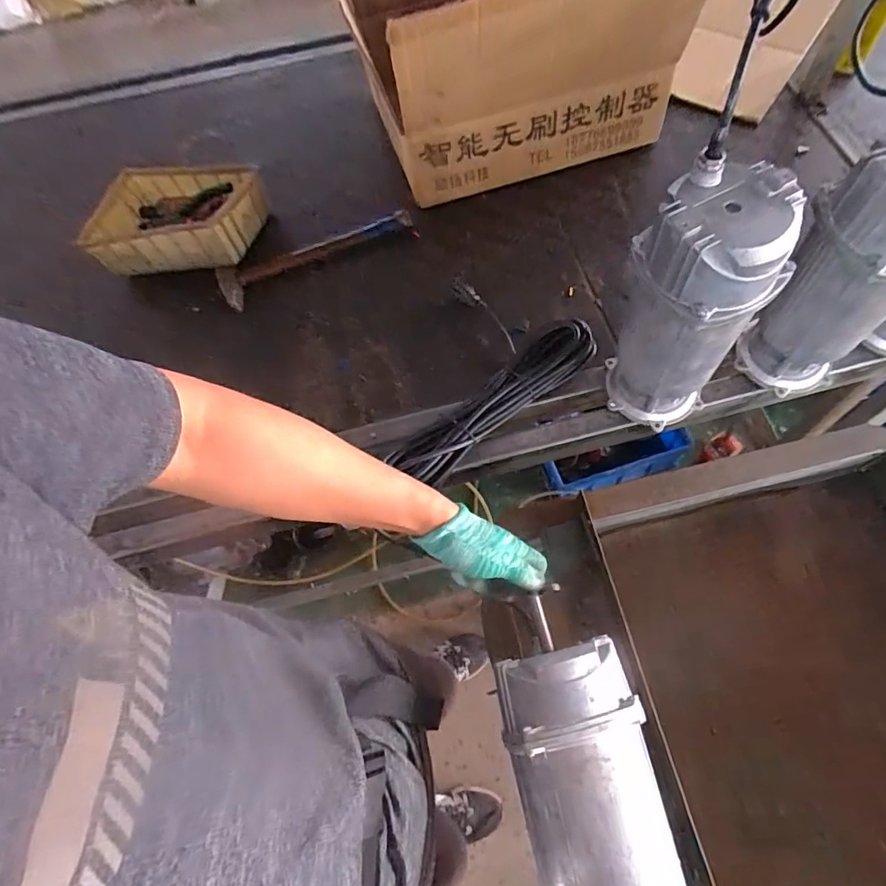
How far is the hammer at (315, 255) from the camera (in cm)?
83.8
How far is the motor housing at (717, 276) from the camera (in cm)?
54.8
